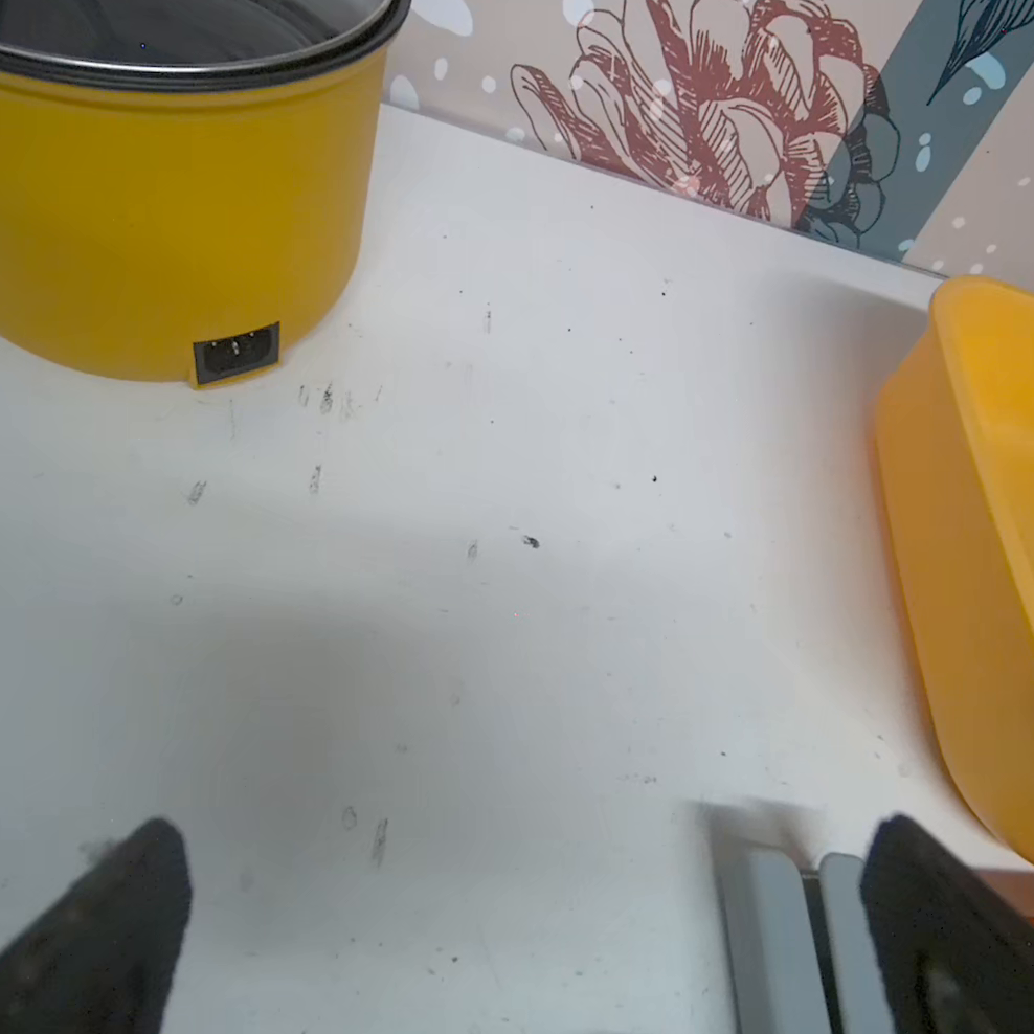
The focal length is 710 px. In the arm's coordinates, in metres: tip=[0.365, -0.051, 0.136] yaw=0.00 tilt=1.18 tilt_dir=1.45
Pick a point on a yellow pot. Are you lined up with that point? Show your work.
Yellow pot: at (133, 204)
Where the gripper would land if lowered vertically: (393, 961)
Error right in the image: about -0.105 m
Error up in the image: about 0.156 m
Image right, in the arm's axes = (cos(yaw), sin(yaw)) = (cos(0.00), sin(0.00)) = (1.000, 0.000)
Image up, in the arm's axes = (-sin(yaw), cos(yaw)) = (0.000, 1.000)
Move = error right * image right + error up * image up = -0.105 * (1.000, 0.000) + 0.156 * (0.000, 1.000) = (-0.105, 0.156) m
Target = tip + move = (0.365, -0.051) + (-0.105, 0.156) = (0.260, 0.105) m
Distance to move = sqrt((-0.105)^2 + 0.156^2) = 0.188 m
Lined up (within 0.02 m)? 0.188 >= 0.02, so no
